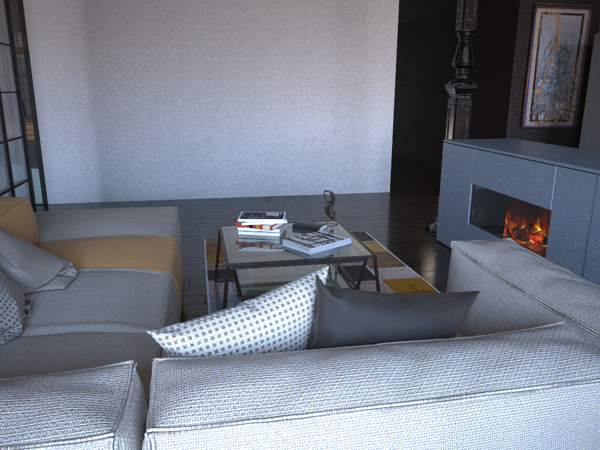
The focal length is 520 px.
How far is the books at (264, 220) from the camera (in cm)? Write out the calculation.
Opposite edges: (237, 219), (286, 219)
True span ≈ 29.3 cm
Span in pixels = 286 - 237 = 49 px
Depth = focal length × true span / span in pixels = 520 × 29.3 / 49 = 310.9 cm
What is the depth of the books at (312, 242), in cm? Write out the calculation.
Opposite edges: (286, 249), (350, 237)
True span ≈ 35.4 cm
Span in pixels = √((350 - 286)² + (249 - 237)²) = 65 px
Depth = focal length × true span / span in pixels = 520 × 35.4 / 65 = 283.2 cm
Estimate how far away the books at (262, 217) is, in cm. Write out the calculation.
Opposite edges: (238, 216), (285, 217)
True span ≈ 27.8 cm
Span in pixels = √((285 - 238)² + (217 - 216)²) = 47 px
Depth = focal length × true span / span in pixels = 520 × 27.8 / 47 = 307.6 cm
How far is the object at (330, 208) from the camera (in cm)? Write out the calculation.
Opposite edges: (328, 190), (331, 220)
True span ≈ 18.7 cm
Span in pixels = √((331 - 328)² + (220 - 190)²) = 30 px
Depth = focal length × true span / span in pixels = 520 × 18.7 / 30 = 324.1 cm
